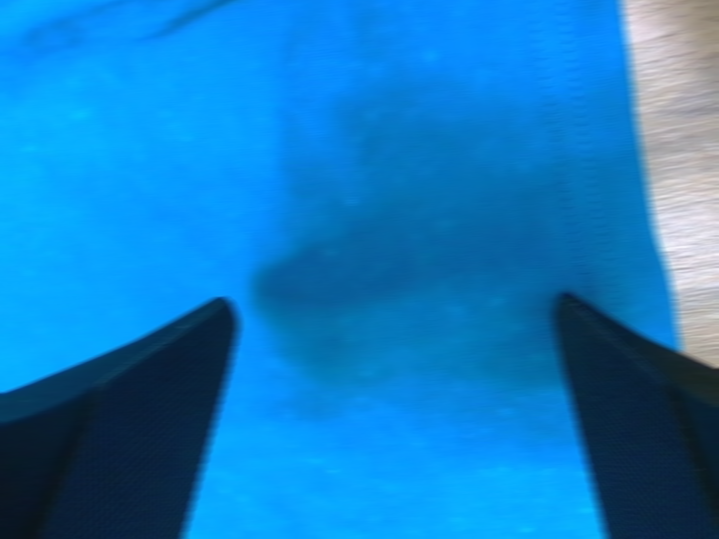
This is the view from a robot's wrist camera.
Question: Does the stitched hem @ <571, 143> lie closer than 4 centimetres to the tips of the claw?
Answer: no

